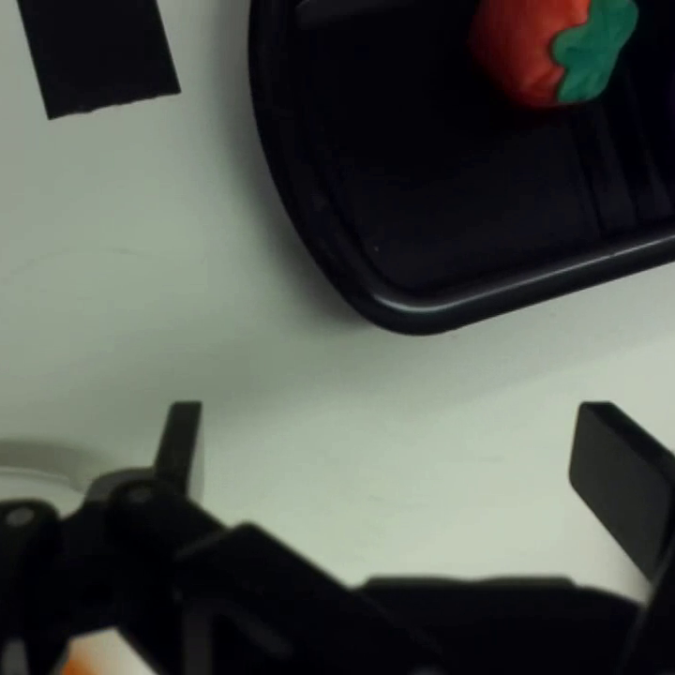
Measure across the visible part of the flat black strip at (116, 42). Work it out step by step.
Actual span ≈ 5.0 cm
Endpoints: (32, 60), (165, 33)
Apparent span = √((165 - 32)² + (60 - 33)²) = 136 px
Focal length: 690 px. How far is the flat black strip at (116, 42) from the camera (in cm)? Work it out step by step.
Depth = focal length × actual span / apparent span = 690 × 5.0 / 136 = 25.4 cm
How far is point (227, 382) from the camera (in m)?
0.257
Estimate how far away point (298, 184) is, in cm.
23.4
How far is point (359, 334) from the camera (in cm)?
26.5
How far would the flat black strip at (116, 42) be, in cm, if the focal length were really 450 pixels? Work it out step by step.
Depth = focal length × actual span / apparent span = 450 × 5.0 / 136 = 16.5 cm
